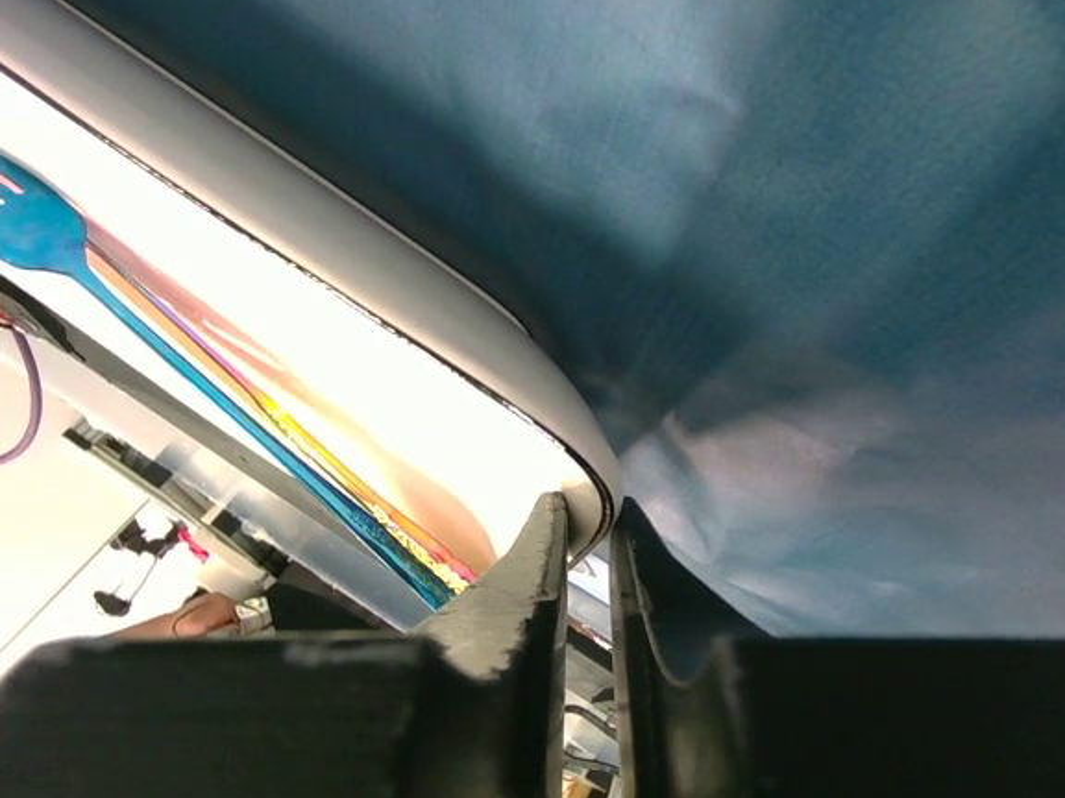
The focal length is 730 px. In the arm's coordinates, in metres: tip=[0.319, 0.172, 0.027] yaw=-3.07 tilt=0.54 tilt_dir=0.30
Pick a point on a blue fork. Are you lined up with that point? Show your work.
Blue fork: at (43, 229)
Where the gripper would land: (640, 431)
Error right in the picture ≈ -0.175 m
Error up in the picture ≈ -0.003 m
Picture right, in the arm's axes = (cos(yaw), sin(yaw)) = (cos(-3.07), sin(-3.07)) = (-0.997, -0.072)
Picture up, in the arm's axes = (-sin(yaw), cos(yaw)) = (0.072, -0.997)
Move = error right × picture right + error up × picture up = -0.175 × (-0.997, -0.072) + (-0.003) × (0.072, -0.997) = (0.174, 0.016) m
New position = tip + move = (0.319, 0.172) + (0.174, 0.016) = (0.493, 0.188) m
Distance to move = √(0.174² + 0.016²) = 0.175 m
Lined up (within 0.02 m)? 0.175 ≥ 0.02, so no
